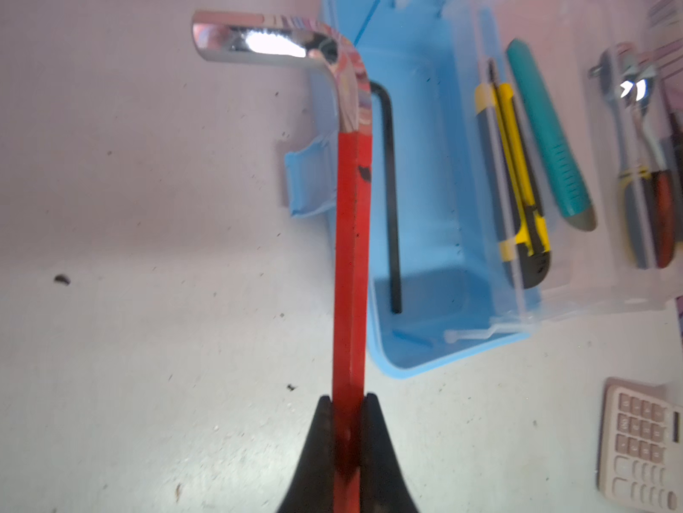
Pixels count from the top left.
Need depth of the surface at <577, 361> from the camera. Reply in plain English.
I'd estimate 34.3 centimeters.
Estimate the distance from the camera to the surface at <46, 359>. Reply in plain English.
That's 17.8 centimeters.
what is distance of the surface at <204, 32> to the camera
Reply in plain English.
Estimated at 7.2 centimeters.
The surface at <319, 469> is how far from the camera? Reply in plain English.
Looks like 6.7 centimeters.
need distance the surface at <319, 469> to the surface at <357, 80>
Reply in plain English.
About 9.0 centimeters, straight-line.
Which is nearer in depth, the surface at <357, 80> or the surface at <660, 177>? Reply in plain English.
Going with the surface at <357, 80>.
